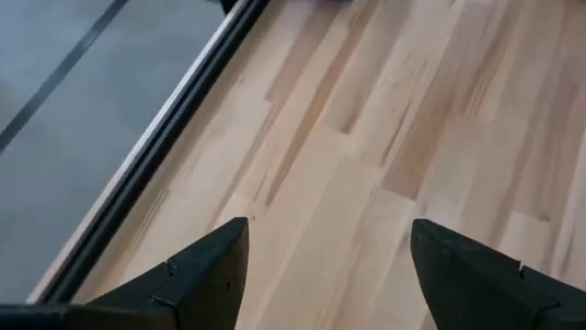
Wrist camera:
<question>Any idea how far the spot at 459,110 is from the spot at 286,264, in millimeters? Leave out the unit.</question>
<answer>256</answer>
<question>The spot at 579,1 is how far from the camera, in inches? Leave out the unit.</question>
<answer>17.4</answer>
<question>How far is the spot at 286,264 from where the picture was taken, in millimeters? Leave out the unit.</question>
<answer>347</answer>
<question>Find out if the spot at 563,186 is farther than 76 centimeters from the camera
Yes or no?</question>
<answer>No</answer>
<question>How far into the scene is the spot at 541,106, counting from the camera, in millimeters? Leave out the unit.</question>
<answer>386</answer>
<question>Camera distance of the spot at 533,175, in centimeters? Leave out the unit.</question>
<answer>35.4</answer>
